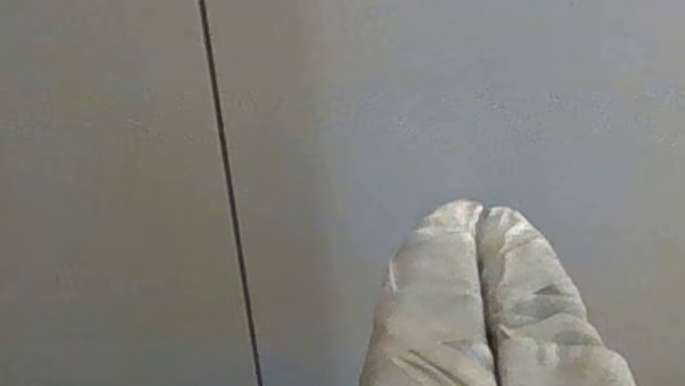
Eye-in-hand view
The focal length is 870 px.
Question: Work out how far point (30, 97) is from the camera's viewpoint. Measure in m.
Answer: 0.746 m

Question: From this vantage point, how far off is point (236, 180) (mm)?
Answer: 767 mm

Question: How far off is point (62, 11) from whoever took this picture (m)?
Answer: 0.697 m

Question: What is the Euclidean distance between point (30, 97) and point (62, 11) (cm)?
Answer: 8.9 cm

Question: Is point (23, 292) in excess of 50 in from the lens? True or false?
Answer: false

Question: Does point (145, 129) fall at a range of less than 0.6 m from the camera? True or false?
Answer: false

